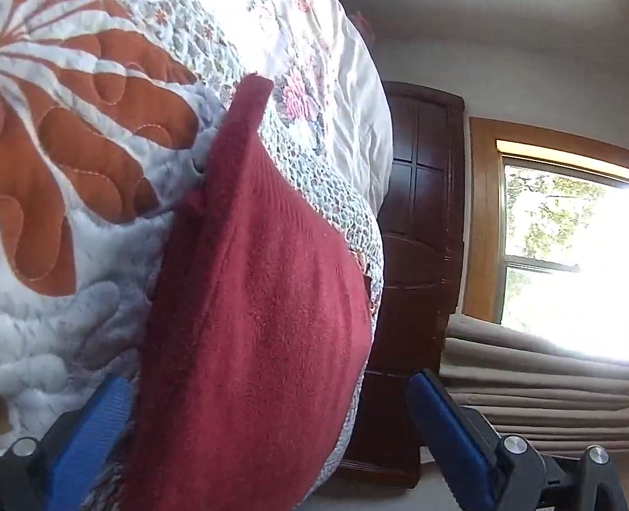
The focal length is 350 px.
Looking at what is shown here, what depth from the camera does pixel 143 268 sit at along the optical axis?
0.442 feet

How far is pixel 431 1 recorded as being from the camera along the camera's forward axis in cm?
141.2

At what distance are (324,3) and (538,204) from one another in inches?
52.96

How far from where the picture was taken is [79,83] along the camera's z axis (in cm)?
8.6

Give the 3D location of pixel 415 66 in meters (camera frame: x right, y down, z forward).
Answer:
(0.599, -1.061, 1.697)

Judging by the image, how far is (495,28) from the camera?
1.469 meters

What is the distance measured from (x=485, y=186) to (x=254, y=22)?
1282 millimetres

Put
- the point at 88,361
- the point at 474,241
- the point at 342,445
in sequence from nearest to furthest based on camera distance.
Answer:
the point at 88,361, the point at 342,445, the point at 474,241

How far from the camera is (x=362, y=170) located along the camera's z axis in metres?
1.111

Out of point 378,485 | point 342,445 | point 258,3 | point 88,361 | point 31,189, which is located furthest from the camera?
point 378,485

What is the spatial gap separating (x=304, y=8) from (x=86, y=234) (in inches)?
35.00

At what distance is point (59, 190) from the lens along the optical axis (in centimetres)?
8.8

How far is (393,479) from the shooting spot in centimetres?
116.9

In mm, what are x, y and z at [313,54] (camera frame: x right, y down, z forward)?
(12, -513, 780)

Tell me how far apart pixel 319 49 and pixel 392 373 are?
113.8cm

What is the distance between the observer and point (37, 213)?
8.1 cm

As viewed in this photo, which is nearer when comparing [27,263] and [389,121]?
[27,263]

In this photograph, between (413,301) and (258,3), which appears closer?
(258,3)

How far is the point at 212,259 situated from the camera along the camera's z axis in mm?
146

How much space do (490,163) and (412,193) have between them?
0.470 m

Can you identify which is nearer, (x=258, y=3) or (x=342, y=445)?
(x=258, y=3)

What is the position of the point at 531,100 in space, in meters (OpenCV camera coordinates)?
(1.202, -0.837, 1.469)

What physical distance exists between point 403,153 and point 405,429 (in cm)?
115.1
